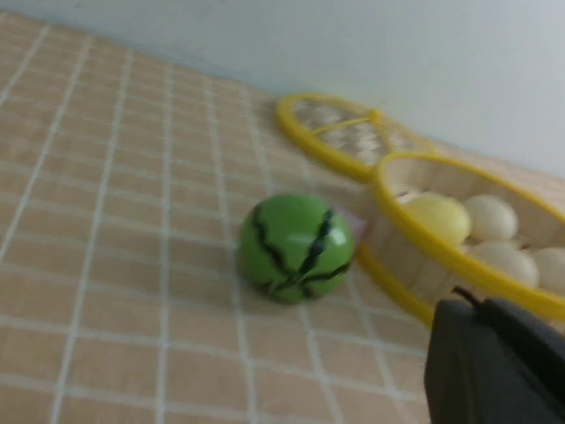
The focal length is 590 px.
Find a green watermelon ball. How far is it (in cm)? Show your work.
Position in the image: (295, 247)
Edge pixels: (241, 227), (349, 268)
Apparent span = √((349 - 241)² + (268 - 227)²) = 116 px
True span ≈ 7.5 cm
Distance from the camera = focal length × true span / apparent span = 590 × 7.5 / 116 = 38.1 cm
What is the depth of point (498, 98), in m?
0.86
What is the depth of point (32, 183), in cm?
42.5
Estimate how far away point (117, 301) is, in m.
0.35
